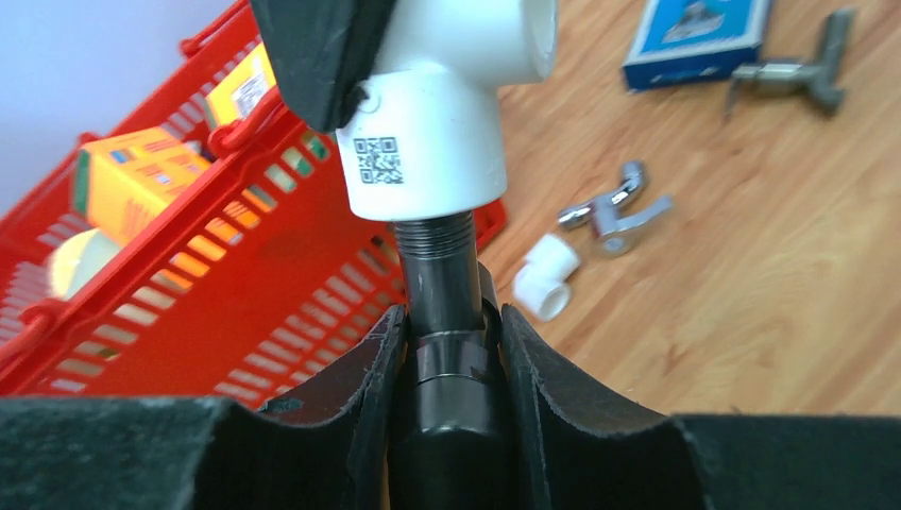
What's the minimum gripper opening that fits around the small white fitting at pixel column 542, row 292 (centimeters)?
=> 4.0 centimeters
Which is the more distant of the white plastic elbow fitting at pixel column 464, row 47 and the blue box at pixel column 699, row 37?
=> the blue box
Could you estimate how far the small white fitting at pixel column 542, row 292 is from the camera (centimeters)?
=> 35.1 centimeters
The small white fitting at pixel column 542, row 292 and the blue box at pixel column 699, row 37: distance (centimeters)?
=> 28.5 centimeters
